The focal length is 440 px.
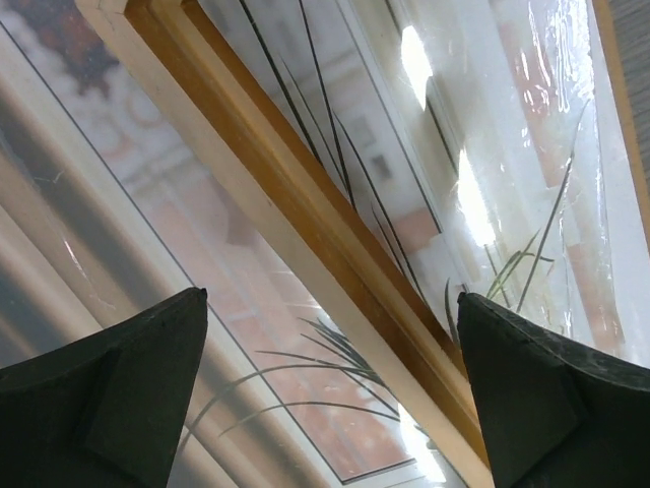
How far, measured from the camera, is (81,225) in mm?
174

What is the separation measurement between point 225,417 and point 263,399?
23 millimetres

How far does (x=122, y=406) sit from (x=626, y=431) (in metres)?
0.091

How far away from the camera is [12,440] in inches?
2.43

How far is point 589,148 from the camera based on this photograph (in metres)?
0.154

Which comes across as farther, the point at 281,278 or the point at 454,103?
the point at 281,278

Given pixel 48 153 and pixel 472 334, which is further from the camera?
pixel 48 153

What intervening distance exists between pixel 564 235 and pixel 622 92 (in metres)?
0.054

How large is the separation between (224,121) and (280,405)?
5.46 inches

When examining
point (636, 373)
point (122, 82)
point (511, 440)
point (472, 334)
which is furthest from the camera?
point (122, 82)

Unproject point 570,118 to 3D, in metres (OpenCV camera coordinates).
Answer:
(0.086, -0.044, 0.150)

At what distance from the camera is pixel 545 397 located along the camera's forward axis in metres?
0.085

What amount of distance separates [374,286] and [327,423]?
0.097 meters

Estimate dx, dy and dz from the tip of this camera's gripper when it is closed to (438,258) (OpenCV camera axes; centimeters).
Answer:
(4.3, -1.3, 2.6)

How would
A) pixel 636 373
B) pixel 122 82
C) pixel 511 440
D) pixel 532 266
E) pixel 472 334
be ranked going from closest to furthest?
pixel 636 373
pixel 511 440
pixel 472 334
pixel 122 82
pixel 532 266

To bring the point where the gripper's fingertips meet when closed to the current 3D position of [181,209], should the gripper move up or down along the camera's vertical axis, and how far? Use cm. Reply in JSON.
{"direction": "up", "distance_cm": 3.2}

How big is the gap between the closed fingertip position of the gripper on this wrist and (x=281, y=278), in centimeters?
3.8

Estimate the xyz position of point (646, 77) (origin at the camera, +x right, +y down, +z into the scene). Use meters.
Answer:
(0.111, -0.057, 0.146)

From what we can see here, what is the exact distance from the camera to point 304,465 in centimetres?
22.9

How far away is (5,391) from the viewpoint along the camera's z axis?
0.063 metres

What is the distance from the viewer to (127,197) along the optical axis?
6.64 inches

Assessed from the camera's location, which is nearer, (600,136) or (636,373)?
(636,373)

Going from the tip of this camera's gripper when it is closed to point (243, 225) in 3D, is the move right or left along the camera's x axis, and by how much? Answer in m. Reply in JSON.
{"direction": "left", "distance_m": 0.034}

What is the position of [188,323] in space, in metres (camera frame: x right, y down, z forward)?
(-0.040, 0.024, 0.131)

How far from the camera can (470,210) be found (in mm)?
166

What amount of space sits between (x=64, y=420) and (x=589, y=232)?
0.583 ft

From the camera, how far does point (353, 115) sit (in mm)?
153
